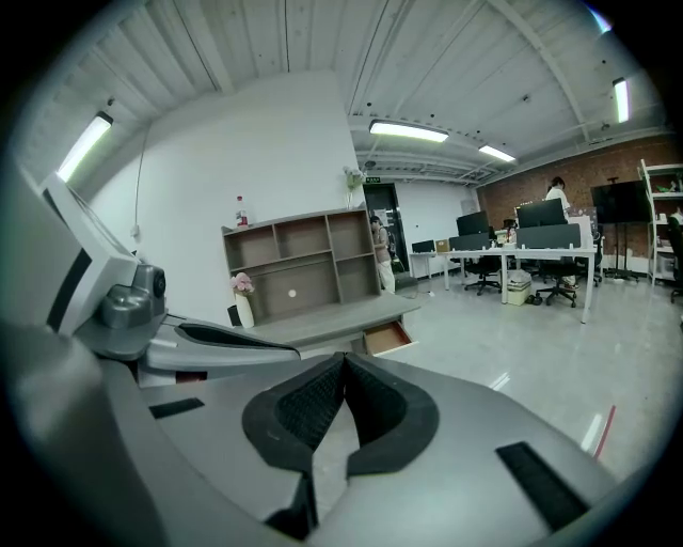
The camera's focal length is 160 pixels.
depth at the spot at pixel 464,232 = 2.3 meters.
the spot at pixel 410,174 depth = 3.6 meters.
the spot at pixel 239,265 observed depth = 0.9 meters.
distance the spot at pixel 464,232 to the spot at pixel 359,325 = 2.8 meters.
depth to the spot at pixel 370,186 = 3.9 meters.
